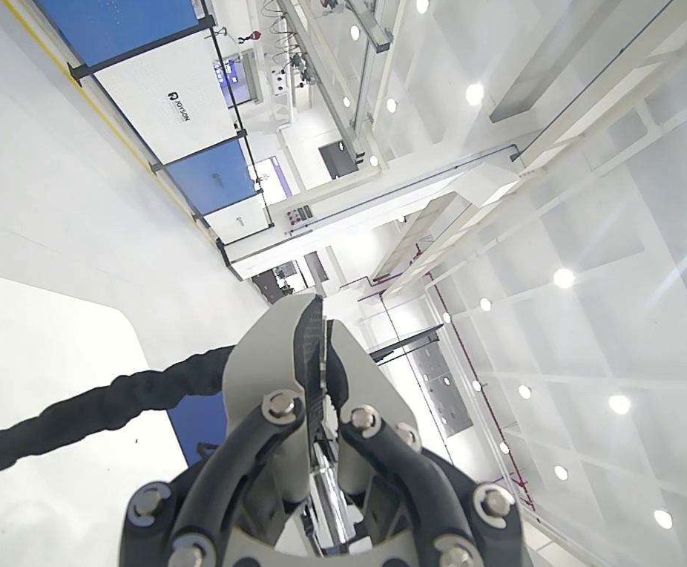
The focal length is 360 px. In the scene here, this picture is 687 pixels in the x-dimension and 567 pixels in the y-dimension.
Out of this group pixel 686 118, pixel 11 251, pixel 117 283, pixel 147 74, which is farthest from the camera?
pixel 147 74

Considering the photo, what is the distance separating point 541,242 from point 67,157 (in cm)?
433.8

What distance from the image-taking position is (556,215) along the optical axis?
375.6 centimetres

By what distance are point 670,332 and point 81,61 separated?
524.0 centimetres

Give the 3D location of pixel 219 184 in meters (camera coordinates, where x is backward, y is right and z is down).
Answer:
(-4.372, -1.496, -1.197)

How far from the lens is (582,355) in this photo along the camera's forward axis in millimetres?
3948

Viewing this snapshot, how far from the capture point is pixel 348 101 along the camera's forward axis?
5.492 m

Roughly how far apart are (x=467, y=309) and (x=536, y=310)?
1.630m

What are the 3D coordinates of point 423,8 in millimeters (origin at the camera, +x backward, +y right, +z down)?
(-4334, 912, -3142)

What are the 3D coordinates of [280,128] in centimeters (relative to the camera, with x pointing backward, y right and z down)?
(-642.5, -110.7, -268.1)

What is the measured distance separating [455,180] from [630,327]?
2.314m

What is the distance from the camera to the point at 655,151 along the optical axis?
2.702m

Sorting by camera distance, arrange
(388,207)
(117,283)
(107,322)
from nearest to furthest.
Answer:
(107,322), (117,283), (388,207)

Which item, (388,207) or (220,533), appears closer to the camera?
(220,533)

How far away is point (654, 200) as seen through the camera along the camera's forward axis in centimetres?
279.4

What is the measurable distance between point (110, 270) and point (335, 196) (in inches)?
119.36

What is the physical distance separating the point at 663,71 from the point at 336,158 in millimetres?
4437

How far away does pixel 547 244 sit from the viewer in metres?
3.983

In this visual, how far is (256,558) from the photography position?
55mm

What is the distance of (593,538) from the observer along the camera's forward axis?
4.492m

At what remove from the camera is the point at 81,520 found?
1.088 ft

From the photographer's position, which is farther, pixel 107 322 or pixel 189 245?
pixel 189 245

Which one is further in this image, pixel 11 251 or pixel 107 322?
pixel 11 251
